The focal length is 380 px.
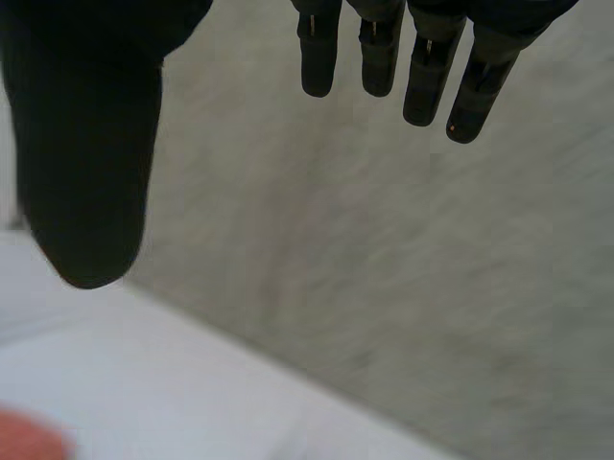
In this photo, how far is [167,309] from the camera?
2.243 ft

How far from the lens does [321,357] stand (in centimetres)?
61.4

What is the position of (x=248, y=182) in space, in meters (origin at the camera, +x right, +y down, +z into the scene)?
(-0.094, -0.077, 0.654)

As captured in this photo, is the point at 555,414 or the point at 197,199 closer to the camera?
the point at 555,414

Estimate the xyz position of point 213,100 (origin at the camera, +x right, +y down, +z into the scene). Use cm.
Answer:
(-16.1, -22.7, 67.5)

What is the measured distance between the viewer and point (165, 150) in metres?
0.707

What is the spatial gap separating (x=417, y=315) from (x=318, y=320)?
0.516ft

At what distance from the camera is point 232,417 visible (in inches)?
18.32

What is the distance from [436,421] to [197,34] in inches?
30.02

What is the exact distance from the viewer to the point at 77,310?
580mm

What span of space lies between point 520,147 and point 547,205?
0.292 ft

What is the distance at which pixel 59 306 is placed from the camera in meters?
0.575

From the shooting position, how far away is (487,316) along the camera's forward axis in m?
0.539

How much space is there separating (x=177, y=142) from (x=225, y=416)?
1.562 feet

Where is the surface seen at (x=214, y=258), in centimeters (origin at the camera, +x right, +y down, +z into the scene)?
(-15.9, 5.6, 67.5)

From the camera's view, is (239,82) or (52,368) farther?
(239,82)

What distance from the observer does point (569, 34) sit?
508 millimetres

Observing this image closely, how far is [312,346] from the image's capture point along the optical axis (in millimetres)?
619

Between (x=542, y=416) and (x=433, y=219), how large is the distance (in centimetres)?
30.9

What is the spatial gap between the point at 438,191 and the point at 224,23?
474 mm
